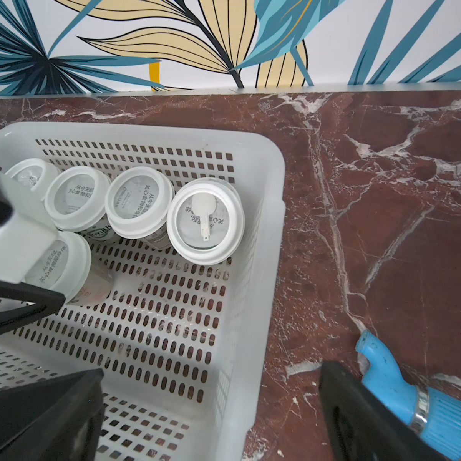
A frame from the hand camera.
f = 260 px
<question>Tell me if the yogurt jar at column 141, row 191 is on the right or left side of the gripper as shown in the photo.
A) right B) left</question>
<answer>B) left</answer>
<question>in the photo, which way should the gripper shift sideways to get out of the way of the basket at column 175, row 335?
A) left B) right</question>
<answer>B) right</answer>
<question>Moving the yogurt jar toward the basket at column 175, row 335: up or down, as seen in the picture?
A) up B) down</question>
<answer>B) down</answer>
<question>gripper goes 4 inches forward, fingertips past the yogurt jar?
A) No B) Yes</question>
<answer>A) No</answer>
